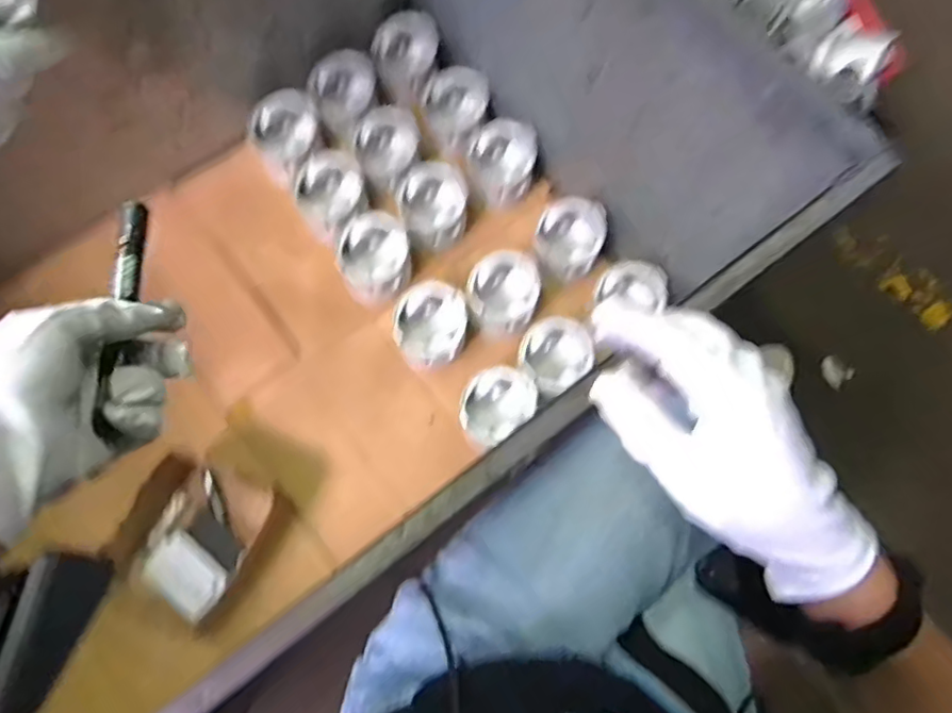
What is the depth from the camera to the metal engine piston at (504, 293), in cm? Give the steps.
Edges: (502, 250), (502, 335)
True span across the view: about 12.7 cm
Apparent span = 335 - 250 = 85 px
Focal length: about 640 px
Distance from the camera = focal length * true span / apparent span = 640 * 12.7 / 85 = 95.6 cm
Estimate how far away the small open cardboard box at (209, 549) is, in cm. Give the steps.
Edges: (236, 471), (151, 595)
True span across the view: about 19.8 cm
Apparent span = sqrt((236 - 151)^2 + (595 - 471)^2) = 150 px
Distance from the camera = focal length * true span / apparent span = 640 * 19.8 / 150 = 84.5 cm
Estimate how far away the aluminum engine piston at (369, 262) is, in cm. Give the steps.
Edges: (374, 210), (374, 304)
True span across the view: about 14.4 cm
Apparent span = 304 - 210 = 94 px
Distance from the camera = focal length * true span / apparent span = 640 * 14.4 / 94 = 98.0 cm
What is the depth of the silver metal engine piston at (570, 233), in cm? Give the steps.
Edges: (569, 196), (569, 281)
True span across the view: about 12.8 cm
Apparent span = 281 - 196 = 85 px
Distance from the camera = focal length * true span / apparent span = 640 * 12.8 / 85 = 96.4 cm
